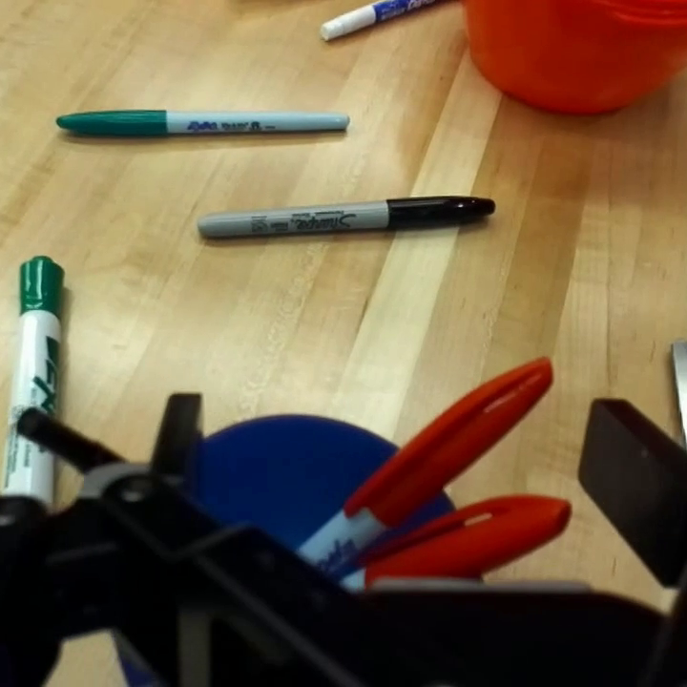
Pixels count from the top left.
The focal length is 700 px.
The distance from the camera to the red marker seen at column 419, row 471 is sixteen centimetres.
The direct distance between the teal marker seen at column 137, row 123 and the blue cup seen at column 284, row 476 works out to twenty-two centimetres.
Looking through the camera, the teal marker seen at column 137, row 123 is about thirty-four centimetres away.
